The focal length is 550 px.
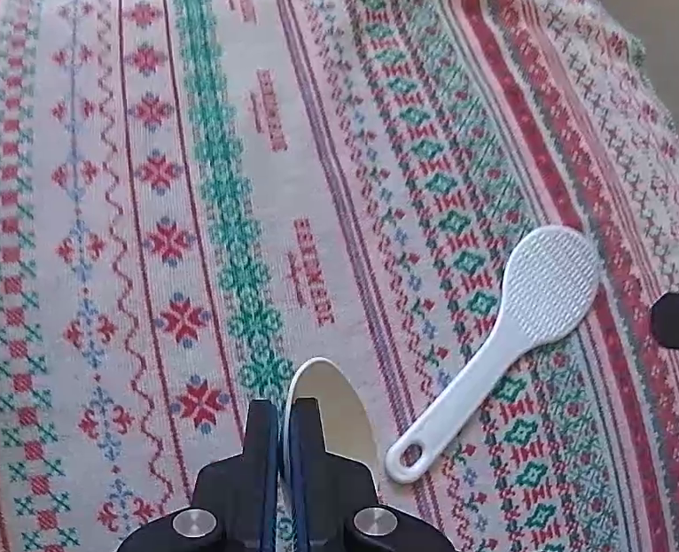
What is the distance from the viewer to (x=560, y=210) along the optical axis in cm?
25.5

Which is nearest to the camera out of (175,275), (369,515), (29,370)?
(369,515)

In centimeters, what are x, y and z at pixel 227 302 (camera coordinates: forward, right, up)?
(18.7, -3.9, -0.9)

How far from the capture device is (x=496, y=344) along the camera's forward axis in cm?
21.3

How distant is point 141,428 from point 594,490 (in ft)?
0.613

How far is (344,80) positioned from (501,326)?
0.129 meters

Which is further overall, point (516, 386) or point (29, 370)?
point (516, 386)

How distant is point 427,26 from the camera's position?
0.274 meters

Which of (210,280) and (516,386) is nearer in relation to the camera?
(210,280)

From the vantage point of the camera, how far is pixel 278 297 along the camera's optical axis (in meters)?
0.194

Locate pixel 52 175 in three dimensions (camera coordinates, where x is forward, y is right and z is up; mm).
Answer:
(181, -106, 38)

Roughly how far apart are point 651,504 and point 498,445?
10.0cm

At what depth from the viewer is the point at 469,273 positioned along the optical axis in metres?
0.224

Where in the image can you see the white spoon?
(336,405)

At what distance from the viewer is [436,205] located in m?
0.231

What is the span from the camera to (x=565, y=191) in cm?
26.1

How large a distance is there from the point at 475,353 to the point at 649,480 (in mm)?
117

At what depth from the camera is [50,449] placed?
0.492ft
